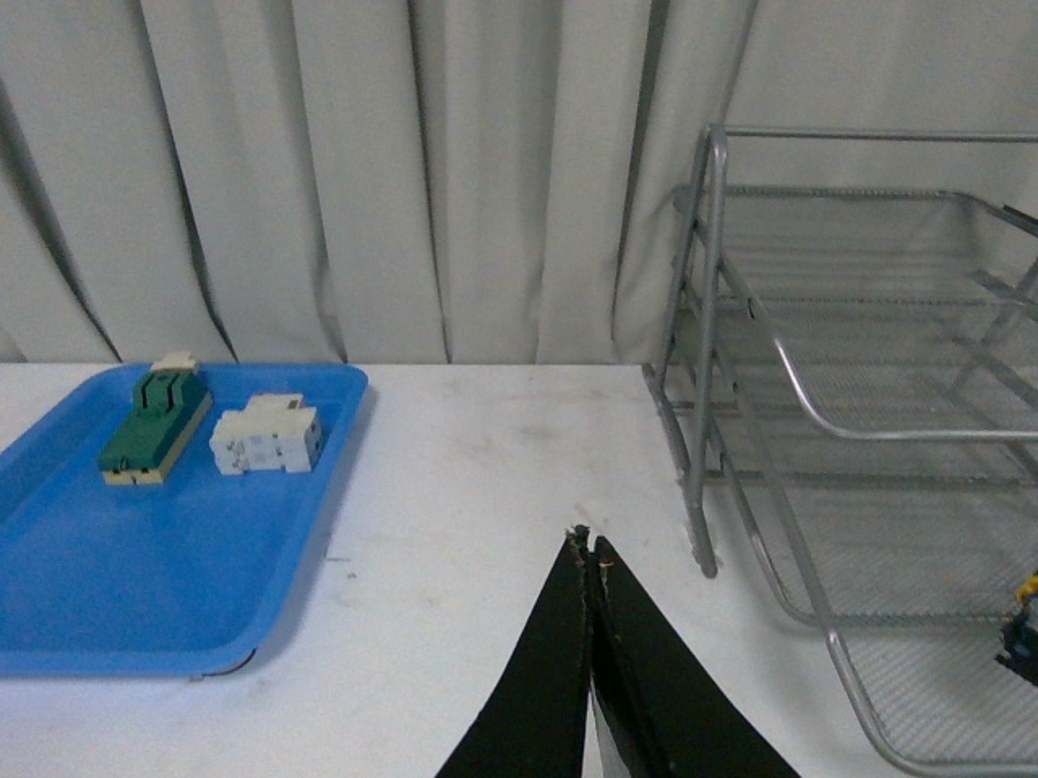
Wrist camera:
the green-and-cream terminal block at x=154, y=425 z distance from camera: 0.532 m
the rack at x=706, y=324/the bare white table at x=472, y=488 closer to camera: the rack
width across the green-and-cream terminal block at x=154, y=425: 0.055 m
